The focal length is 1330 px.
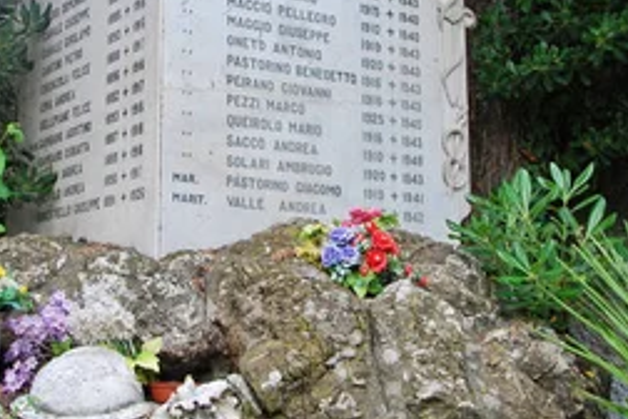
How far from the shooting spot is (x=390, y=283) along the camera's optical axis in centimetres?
502

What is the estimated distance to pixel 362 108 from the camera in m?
6.05

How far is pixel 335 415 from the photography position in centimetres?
449

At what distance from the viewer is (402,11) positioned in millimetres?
6316

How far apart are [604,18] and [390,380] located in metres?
3.33

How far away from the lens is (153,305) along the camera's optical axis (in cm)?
493

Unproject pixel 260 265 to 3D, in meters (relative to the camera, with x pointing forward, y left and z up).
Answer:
(5.02, 0.20, -0.21)

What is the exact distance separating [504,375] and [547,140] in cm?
328

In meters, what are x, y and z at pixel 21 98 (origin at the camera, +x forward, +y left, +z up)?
(6.71, 1.50, 0.57)

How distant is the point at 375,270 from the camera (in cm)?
498

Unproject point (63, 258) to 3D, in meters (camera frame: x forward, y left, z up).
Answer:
(5.08, 0.96, -0.19)

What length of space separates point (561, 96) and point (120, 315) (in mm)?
3715

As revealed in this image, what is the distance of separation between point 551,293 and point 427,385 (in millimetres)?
800

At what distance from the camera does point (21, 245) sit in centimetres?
515

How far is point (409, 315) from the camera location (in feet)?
15.8

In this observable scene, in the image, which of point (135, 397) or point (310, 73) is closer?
point (135, 397)

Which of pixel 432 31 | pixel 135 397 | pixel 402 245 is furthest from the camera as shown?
pixel 432 31

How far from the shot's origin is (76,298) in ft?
16.2

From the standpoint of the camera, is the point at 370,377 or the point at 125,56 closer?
the point at 370,377

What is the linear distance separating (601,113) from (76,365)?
432cm

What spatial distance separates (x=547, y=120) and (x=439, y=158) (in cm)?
168

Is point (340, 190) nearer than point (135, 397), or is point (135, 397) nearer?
point (135, 397)

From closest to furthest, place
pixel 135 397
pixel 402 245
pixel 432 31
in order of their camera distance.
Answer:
pixel 135 397
pixel 402 245
pixel 432 31
